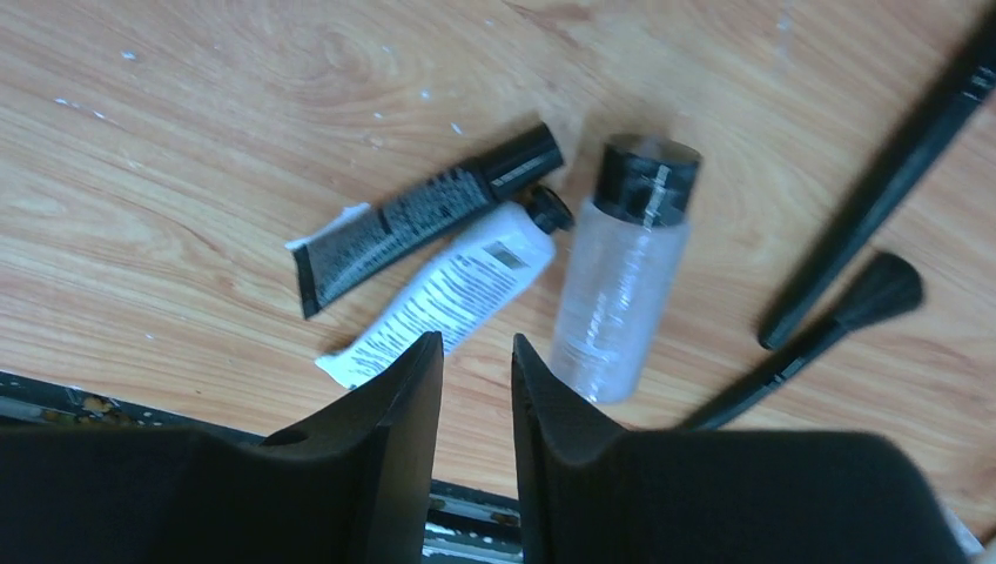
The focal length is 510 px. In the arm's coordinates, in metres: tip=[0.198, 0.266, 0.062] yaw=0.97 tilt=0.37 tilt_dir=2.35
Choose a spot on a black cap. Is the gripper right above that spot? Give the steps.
Black cap: pixel (648, 173)
Going straight down, the gripper lands at: (469, 293)
Gap right in the image ≈ 0.052 m
Gap up in the image ≈ 0.046 m
Image right, in the arm's axes = (cos(yaw), sin(yaw)) = (cos(0.97), sin(0.97)) = (0.565, 0.825)
Image up, in the arm's axes = (-sin(yaw), cos(yaw)) = (-0.825, 0.565)
Move = gap right × image right + gap up × image up = 0.052 × (0.565, 0.825) + 0.046 × (-0.825, 0.565) = (-0.009, 0.069) m
New position = tip + move = (0.198, 0.266) + (-0.009, 0.069) = (0.189, 0.335) m
Length of the move = √((-0.009)² + 0.069²) = 0.070 m
Lined up (within 0.02 m)? 0.070 ≥ 0.02, so no
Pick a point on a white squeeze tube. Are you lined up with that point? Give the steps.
White squeeze tube: pixel (492, 261)
Going straight down, the gripper lands at: (469, 293)
Gap right in the image ≈ 0.009 m
Gap up in the image ≈ 0.012 m
Image right, in the arm's axes = (cos(yaw), sin(yaw)) = (cos(0.97), sin(0.97)) = (0.565, 0.825)
Image up, in the arm's axes = (-sin(yaw), cos(yaw)) = (-0.825, 0.565)
Move = gap right × image right + gap up × image up = 0.009 × (0.565, 0.825) + 0.012 × (-0.825, 0.565) = (-0.005, 0.014) m
New position = tip + move = (0.198, 0.266) + (-0.005, 0.014) = (0.193, 0.280) m
Length of the move = √((-0.005)² + 0.014²) = 0.015 m
Lined up (within 0.02 m)? 0.015 < 0.02, so yes
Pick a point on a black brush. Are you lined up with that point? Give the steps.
Black brush: pixel (883, 294)
Going straight down, the gripper lands at: (469, 293)
Gap right in the image ≈ 0.166 m
Gap up in the image ≈ -0.012 m
Image right, in the arm's axes = (cos(yaw), sin(yaw)) = (cos(0.97), sin(0.97)) = (0.565, 0.825)
Image up, in the arm's axes = (-sin(yaw), cos(yaw)) = (-0.825, 0.565)
Move = gap right × image right + gap up × image up = 0.166 × (0.565, 0.825) + (-0.012) × (-0.825, 0.565) = (0.104, 0.130) m
New position = tip + move = (0.198, 0.266) + (0.104, 0.130) = (0.302, 0.396) m
Length of the move = √(0.104² + 0.130²) = 0.166 m
Lined up (within 0.02 m)? 0.166 ≥ 0.02, so no
